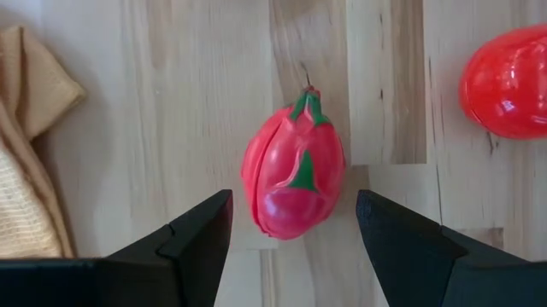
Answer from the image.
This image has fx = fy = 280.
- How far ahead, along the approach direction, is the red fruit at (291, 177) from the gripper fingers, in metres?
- 0.005 metres.
